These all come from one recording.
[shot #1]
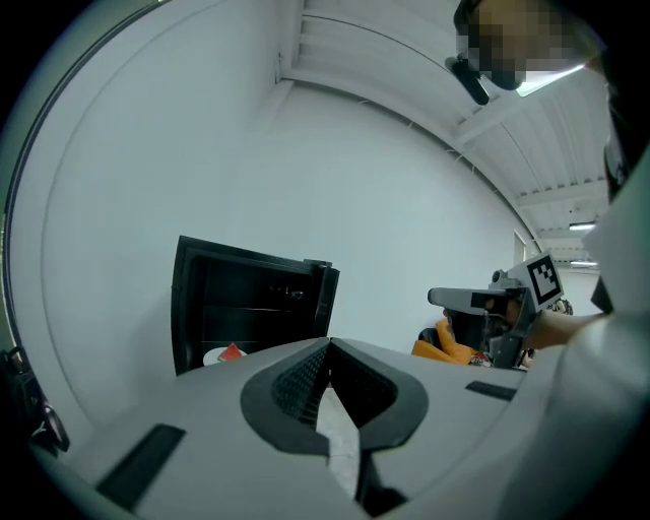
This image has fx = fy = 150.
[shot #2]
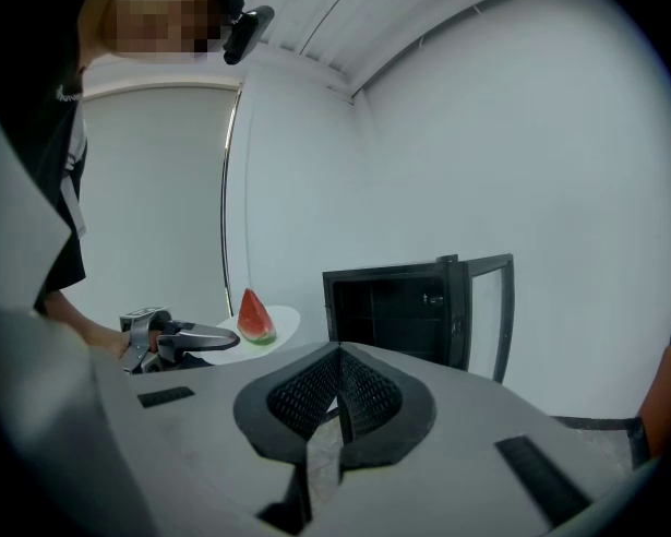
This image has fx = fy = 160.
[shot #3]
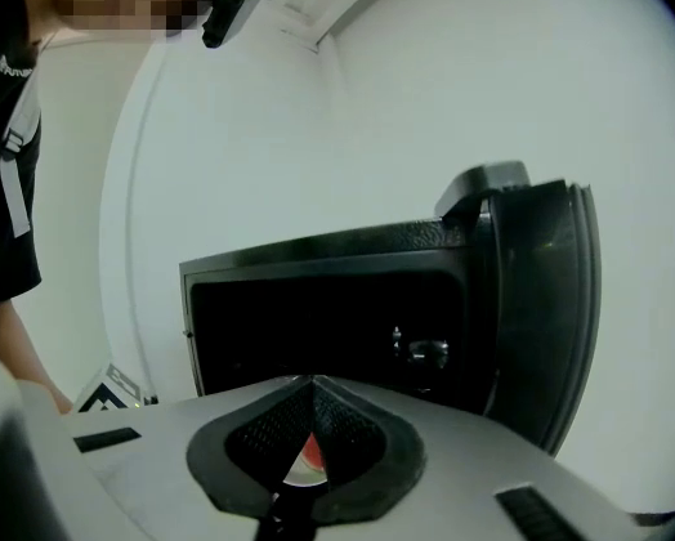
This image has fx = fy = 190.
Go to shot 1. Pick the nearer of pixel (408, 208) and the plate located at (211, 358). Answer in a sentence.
Measured from the camera, the closer of pixel (408, 208) and the plate located at (211, 358) is the plate located at (211, 358).
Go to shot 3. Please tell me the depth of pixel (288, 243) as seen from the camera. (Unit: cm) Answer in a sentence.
From the lens, pixel (288, 243) is about 16.7 cm away.
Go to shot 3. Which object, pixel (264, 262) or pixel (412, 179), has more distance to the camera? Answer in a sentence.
Looking at pixel (264, 262) and pixel (412, 179), the one further back is pixel (412, 179).
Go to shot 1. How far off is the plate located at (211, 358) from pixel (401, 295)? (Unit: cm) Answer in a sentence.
The actual distance between pixel (401, 295) and the plate located at (211, 358) is close to 130.6 cm.
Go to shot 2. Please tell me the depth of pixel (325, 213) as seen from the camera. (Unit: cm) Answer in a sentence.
The distance between the lens and pixel (325, 213) is 100.7 cm.
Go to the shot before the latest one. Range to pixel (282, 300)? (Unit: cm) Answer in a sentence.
Along the camera's viewing axis, pixel (282, 300) is 83.1 cm out.
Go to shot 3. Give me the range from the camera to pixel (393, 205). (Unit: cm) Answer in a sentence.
The estimated depth of pixel (393, 205) from the camera is 85.4 cm.
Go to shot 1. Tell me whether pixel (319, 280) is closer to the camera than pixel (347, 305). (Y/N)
Y
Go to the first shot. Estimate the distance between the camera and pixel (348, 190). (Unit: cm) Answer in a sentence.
Along the camera's viewing axis, pixel (348, 190) is 113.4 cm out.
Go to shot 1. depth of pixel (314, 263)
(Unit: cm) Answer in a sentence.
The depth at pixel (314, 263) is 44.3 cm.
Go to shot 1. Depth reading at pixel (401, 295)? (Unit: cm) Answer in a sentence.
Pixel (401, 295) sits 121.2 cm from the camera.
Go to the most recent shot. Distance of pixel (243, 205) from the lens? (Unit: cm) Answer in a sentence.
As far as I can tell, pixel (243, 205) is 68.4 cm from the camera.
